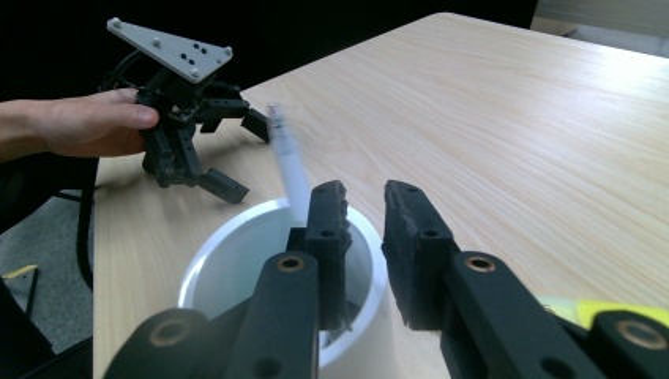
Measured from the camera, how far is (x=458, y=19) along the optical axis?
1.866 feet

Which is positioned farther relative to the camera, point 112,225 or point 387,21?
point 387,21

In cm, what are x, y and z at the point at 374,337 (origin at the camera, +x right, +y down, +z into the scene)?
(1.5, 5.5, 12.6)

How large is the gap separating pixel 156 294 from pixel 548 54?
0.504 meters

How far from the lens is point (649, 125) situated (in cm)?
30.1

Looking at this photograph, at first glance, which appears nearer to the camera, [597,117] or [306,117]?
[597,117]

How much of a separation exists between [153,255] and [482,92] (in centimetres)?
37.6

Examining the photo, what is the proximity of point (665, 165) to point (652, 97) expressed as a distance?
0.107 metres

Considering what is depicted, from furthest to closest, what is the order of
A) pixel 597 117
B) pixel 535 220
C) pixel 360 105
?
pixel 360 105 > pixel 597 117 > pixel 535 220

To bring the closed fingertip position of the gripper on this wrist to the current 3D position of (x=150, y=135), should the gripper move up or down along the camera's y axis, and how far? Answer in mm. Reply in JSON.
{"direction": "up", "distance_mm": 53}

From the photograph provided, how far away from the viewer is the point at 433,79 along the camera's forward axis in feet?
1.422

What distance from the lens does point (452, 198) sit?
0.280 meters

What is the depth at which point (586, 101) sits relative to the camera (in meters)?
0.343

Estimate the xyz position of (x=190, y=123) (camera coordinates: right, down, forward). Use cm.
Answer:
(-13.2, -6.0, 31.5)

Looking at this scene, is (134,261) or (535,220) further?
(134,261)

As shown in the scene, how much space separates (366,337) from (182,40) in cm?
26.9

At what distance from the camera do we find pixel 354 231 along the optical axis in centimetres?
15.2

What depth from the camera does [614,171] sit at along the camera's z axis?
26.9 cm

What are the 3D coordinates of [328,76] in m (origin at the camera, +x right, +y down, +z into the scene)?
(-0.007, -0.162, 0.495)

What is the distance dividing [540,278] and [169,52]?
0.307 metres

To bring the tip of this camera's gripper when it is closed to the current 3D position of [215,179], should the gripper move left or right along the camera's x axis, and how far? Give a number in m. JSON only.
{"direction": "left", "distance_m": 0.111}

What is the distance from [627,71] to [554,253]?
281mm

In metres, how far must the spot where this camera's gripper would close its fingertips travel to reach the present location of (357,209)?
0.179

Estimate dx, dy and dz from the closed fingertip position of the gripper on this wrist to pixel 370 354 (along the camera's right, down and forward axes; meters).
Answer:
(0.005, 0.056, 0.018)

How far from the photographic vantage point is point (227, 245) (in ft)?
0.530

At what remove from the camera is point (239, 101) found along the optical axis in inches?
14.39

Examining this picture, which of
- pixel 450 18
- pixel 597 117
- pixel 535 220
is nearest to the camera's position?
pixel 535 220
